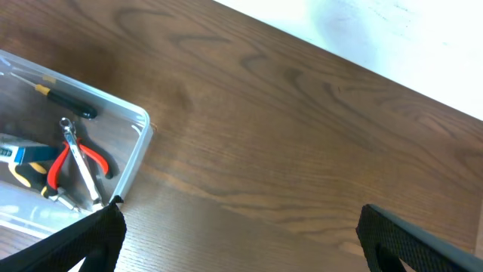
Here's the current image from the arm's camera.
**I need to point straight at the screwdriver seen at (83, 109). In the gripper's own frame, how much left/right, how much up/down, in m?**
To center the screwdriver seen at (83, 109) on the tool axis, the gripper moves 0.256 meters left and 0.056 meters down.

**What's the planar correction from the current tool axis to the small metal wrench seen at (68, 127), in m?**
The sideways and vertical offset from the gripper's axis to the small metal wrench seen at (68, 127) is 0.273 meters left and 0.077 meters down.

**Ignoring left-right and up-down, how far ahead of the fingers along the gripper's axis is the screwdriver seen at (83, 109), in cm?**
30.3 centimeters along the approach axis.

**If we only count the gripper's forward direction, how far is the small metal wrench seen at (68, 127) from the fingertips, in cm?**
Roughly 28.1 centimeters.

